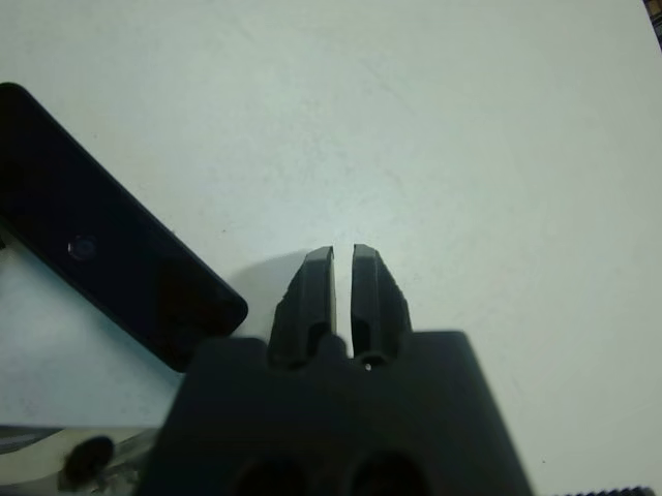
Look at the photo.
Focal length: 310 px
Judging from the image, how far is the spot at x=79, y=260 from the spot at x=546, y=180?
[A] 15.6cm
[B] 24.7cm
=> B
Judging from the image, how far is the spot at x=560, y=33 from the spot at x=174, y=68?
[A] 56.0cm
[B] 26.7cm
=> B
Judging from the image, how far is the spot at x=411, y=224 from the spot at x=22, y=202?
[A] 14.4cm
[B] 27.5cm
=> A
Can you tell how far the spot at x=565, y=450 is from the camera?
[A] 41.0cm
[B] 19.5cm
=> B
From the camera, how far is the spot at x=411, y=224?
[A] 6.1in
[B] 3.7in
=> A
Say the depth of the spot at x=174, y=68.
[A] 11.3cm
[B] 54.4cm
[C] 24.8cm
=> A
